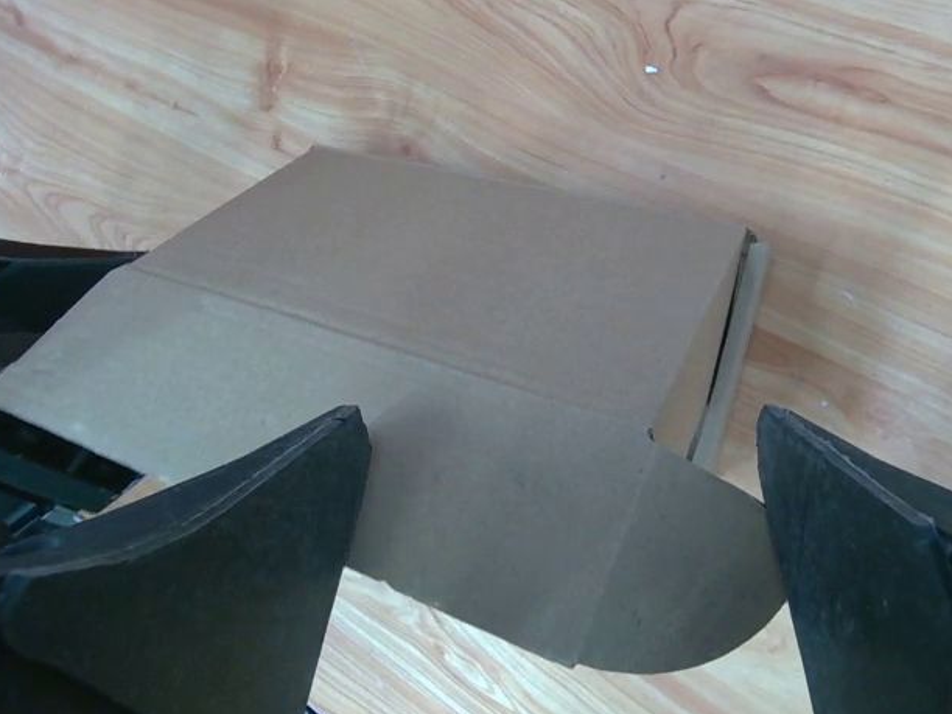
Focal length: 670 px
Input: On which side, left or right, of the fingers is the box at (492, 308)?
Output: left
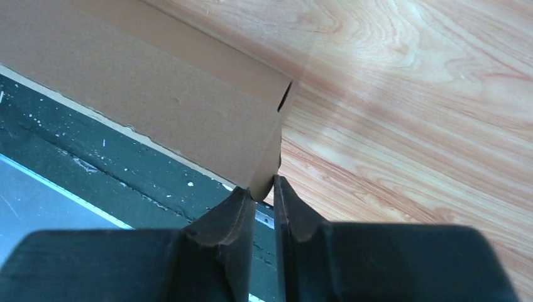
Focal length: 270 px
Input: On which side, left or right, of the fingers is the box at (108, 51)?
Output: left
